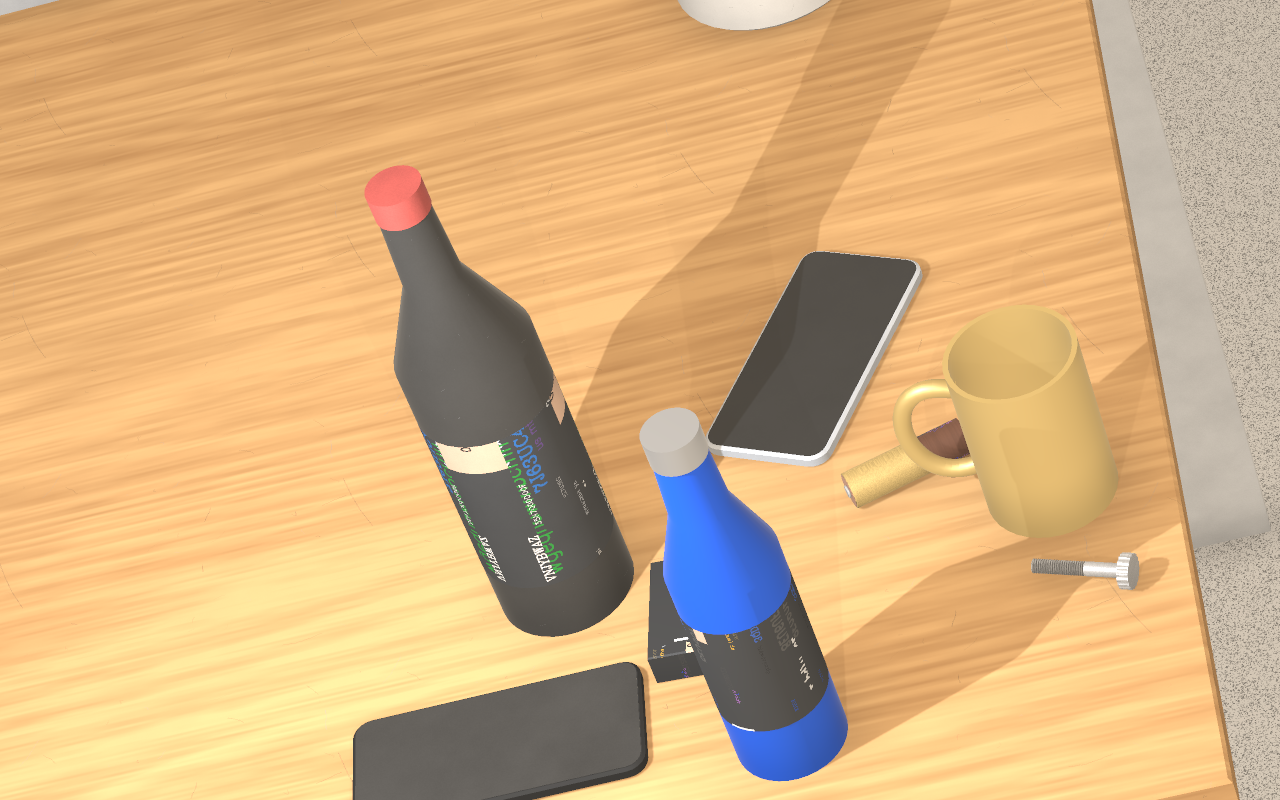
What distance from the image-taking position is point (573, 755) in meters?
2.259

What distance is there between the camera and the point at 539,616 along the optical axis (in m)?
2.326

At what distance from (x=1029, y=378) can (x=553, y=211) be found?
15.84 inches

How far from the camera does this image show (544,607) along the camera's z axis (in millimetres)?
2319

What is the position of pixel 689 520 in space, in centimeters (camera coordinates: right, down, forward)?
(2.4, 5.9, 210.3)

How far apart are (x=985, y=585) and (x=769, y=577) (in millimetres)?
187

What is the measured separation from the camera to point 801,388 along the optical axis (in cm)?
240.5

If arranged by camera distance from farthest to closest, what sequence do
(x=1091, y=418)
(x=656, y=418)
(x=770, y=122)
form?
1. (x=770, y=122)
2. (x=1091, y=418)
3. (x=656, y=418)

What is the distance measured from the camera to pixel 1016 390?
2302 millimetres

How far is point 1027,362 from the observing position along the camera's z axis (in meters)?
2.289

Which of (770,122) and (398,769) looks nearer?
(398,769)

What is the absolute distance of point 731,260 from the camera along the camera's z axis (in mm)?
2511

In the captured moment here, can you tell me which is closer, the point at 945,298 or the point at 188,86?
the point at 945,298

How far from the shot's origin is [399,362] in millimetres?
2227

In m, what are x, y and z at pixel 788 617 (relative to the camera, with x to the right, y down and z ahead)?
(0.074, 0.108, 2.150)

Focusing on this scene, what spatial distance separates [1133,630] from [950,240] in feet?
1.097

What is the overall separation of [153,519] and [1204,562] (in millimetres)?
1058
